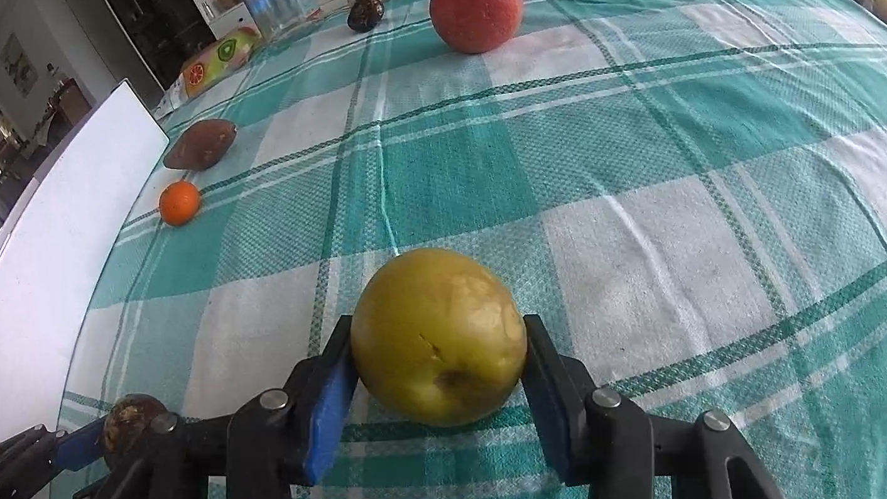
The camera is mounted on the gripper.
> If this image were a map with north pointing up, which of the apple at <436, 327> or the dark fruit at <367, 10> would lie further north?
the dark fruit
> Would a line sliding down from the top of the photo reach the apple before the dark fruit at <367, 10>?
no
> If the dark fruit at <367, 10> and the apple swapped places, would the dark fruit at <367, 10> end up farther from the camera than it is now?
no
> If this scene were split into depth-ordered layers for compositing, would the layer for the apple sit above the layer for the dark fruit at <367, 10>?
yes
